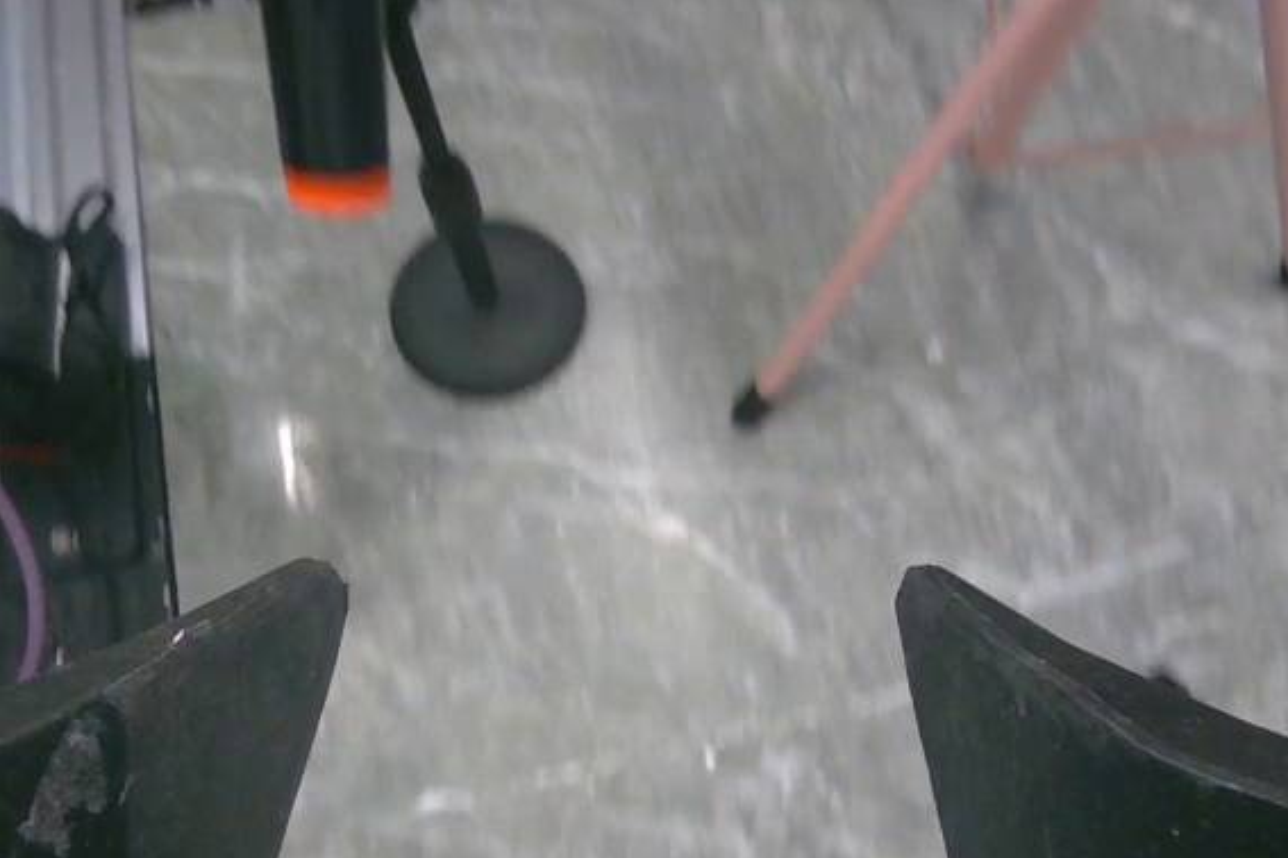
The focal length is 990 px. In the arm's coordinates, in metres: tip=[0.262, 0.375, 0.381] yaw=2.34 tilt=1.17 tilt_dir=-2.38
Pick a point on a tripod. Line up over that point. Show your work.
Tripod: pixel (489, 293)
Going straight down, the gripper lands at: (641, 709)
Error right in the picture ≈ -0.082 m
Error up in the picture ≈ 0.214 m
Picture right, in the arm's axes = (cos(yaw), sin(yaw)) = (cos(2.34), sin(2.34)) = (-0.696, 0.718)
Picture up, in the arm's axes = (-sin(yaw), cos(yaw)) = (-0.718, -0.696)
Move = error right × picture right + error up × picture up = -0.082 × (-0.696, 0.718) + 0.214 × (-0.718, -0.696) = (-0.097, -0.208) m
Target = tip + move = (0.262, 0.375) + (-0.097, -0.208) = (0.165, 0.167) m
Distance to move = √((-0.097)² + (-0.208)²) = 0.230 m
Already lined up (within 0.02 m)? 0.230 ≥ 0.02, so no
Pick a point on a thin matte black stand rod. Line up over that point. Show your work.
Thin matte black stand rod: pixel (450, 191)
Going straight down, the gripper lands at: (641, 709)
Error right in the picture ≈ -0.083 m
Error up in the picture ≈ 0.216 m
Picture right, in the arm's axes = (cos(yaw), sin(yaw)) = (cos(2.34), sin(2.34)) = (-0.696, 0.718)
Picture up, in the arm's axes = (-sin(yaw), cos(yaw)) = (-0.718, -0.696)
Move = error right × picture right + error up × picture up = -0.083 × (-0.696, 0.718) + 0.216 × (-0.718, -0.696) = (-0.097, -0.210) m
Target = tip + move = (0.262, 0.375) + (-0.097, -0.210) = (0.165, 0.165) m
Distance to move = √((-0.097)² + (-0.210)²) = 0.231 m
Already lined up (within 0.02 m)? 0.231 ≥ 0.02, so no
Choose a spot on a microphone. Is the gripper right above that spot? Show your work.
Microphone: pixel (335, 112)
Going straight down, the gripper lands at: (641, 709)
Error right in the picture ≈ -0.086 m
Error up in the picture ≈ 0.154 m
Picture right, in the arm's axes = (cos(yaw), sin(yaw)) = (cos(2.34), sin(2.34)) = (-0.696, 0.718)
Picture up, in the arm's axes = (-sin(yaw), cos(yaw)) = (-0.718, -0.696)
Move = error right × picture right + error up × picture up = -0.086 × (-0.696, 0.718) + 0.154 × (-0.718, -0.696) = (-0.051, -0.169) m
Target = tip + move = (0.262, 0.375) + (-0.051, -0.169) = (0.211, 0.206) m
Distance to move = √((-0.051)² + (-0.169)²) = 0.177 m
Lined up (within 0.02 m)? 0.177 ≥ 0.02, so no
